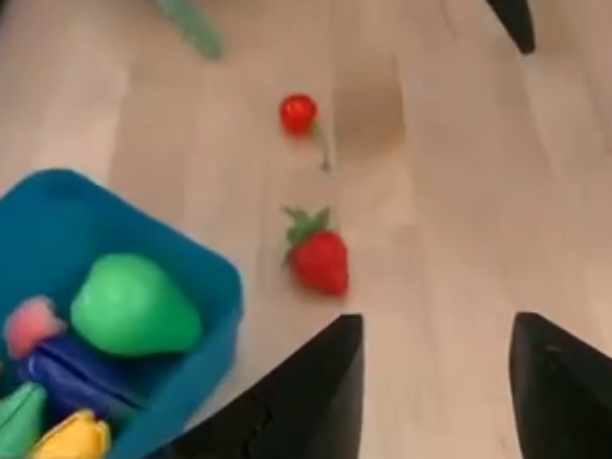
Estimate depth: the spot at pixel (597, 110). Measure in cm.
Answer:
43.3cm
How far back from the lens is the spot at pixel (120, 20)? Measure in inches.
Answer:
19.1in
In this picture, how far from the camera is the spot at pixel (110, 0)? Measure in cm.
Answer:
49.8cm
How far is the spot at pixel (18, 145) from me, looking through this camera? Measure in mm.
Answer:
414mm
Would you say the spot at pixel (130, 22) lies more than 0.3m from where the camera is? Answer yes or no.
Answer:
yes
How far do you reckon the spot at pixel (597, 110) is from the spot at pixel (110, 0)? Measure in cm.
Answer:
37.1cm
